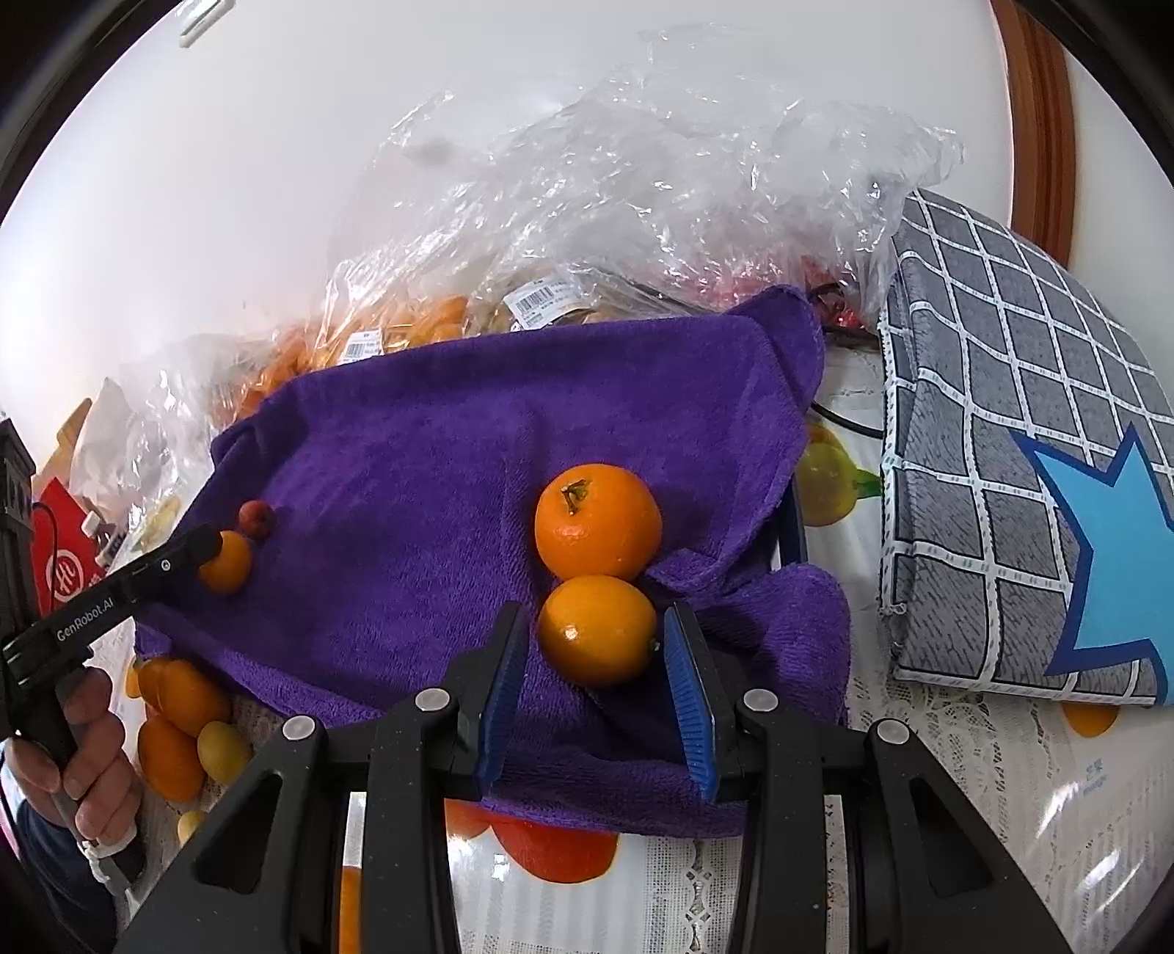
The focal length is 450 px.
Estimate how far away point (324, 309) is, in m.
0.337
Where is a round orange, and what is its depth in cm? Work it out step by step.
Pixel: (596, 518)
Edges: (535, 520), (662, 522)
Apparent span = sqrt((662 - 535)^2 + (522 - 520)^2) = 127 px
Actual span ≈ 4.1 cm
Distance from the camera = focal length * actual span / apparent span = 450 * 4.1 / 127 = 14.5 cm
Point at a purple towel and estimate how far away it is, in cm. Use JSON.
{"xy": [401, 472], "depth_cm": 22.7}
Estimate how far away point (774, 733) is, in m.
0.066
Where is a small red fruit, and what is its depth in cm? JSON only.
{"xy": [254, 521], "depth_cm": 20.6}
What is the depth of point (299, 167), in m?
0.284
